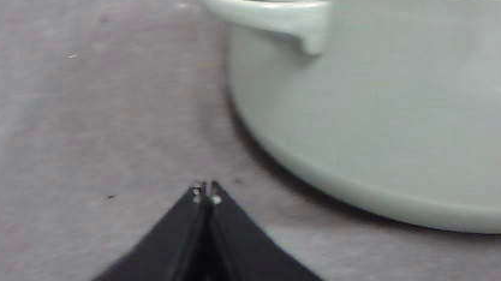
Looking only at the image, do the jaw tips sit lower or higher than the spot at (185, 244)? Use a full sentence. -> The jaw tips are higher in the image.
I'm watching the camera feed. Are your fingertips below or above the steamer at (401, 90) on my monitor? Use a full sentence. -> The fingertips appear below the steamer at (401, 90) in the shot.
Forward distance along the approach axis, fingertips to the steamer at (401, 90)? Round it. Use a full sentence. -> The gripper's remaining advance to be level with the steamer at (401, 90) is 9cm.
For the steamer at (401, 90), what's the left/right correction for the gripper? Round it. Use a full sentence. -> Measured left/right from the fingertips, the steamer at (401, 90) sits 8cm right.
